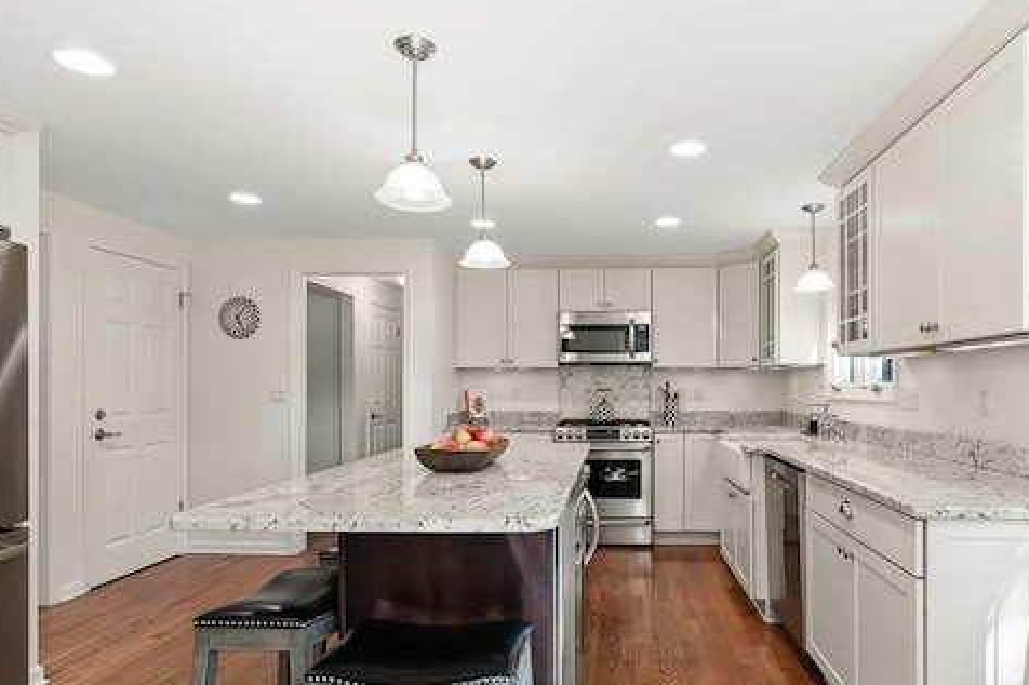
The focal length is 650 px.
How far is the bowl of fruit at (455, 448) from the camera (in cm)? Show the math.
Endpoints: (429, 470), (501, 434)
Actual size ~ 28.4 cm
Size in pixels = sqrt((501 - 429)**2 + (470 - 434)**2) = 80 px
Depth = focal length * actual size / size in pixels = 650 * 28.4 / 80 = 230.8 cm
